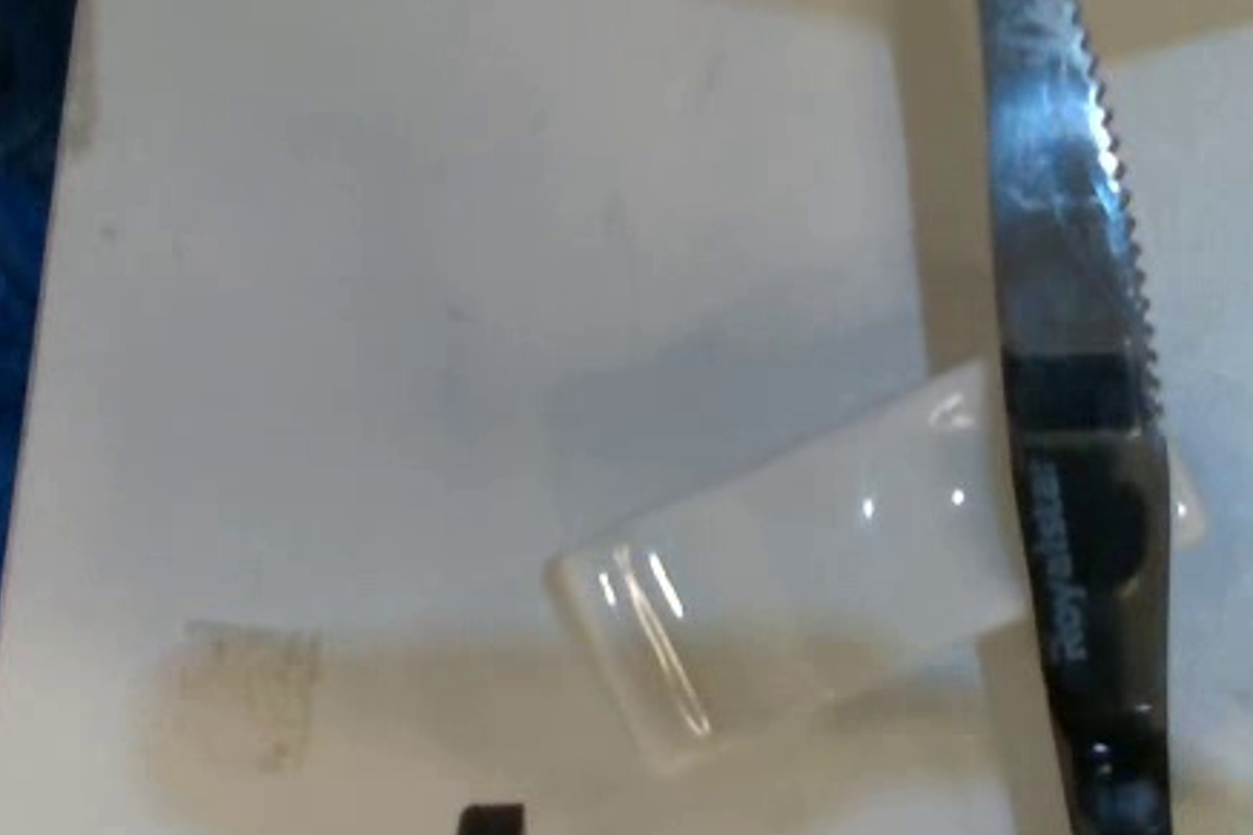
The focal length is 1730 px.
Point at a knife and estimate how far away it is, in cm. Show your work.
Pixel: (1088, 523)
Edges: (1017, 503), (1168, 486)
Apparent size = √((1168 - 1017)² + (503 - 486)²) = 152 px
True size ≈ 1.8 cm
Depth = focal length · true size / apparent size = 1730 · 1.8 / 152 = 20.5 cm
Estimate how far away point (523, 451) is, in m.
0.232
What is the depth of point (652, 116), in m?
0.231
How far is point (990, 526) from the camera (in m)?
0.214
